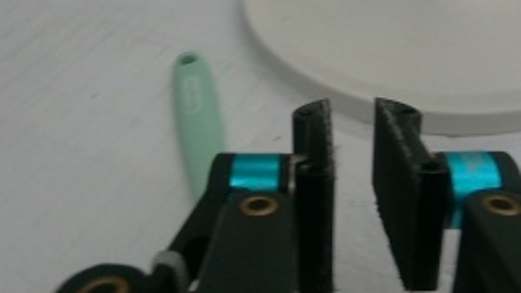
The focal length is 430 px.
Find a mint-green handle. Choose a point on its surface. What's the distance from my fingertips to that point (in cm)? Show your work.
Where the fingertips would meet: at (342, 146), depth ≈ 11.2 cm
Mint-green handle: at (195, 102), depth ≈ 19.3 cm
Forward = object depth − fingertip depth = 19.3 − 11.2 = 8.1 cm
Right of the fingertips ≈ -5.9 cm
Down from the fingertips ≈ -1.5 cm
Straight-line distance = √(forward² + right² + down²) = √(8.1² + (-5.9)² + (-1.5)²) = 10.1 cm
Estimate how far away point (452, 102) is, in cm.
17.1
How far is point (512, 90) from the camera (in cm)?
17.4
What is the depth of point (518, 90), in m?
0.174
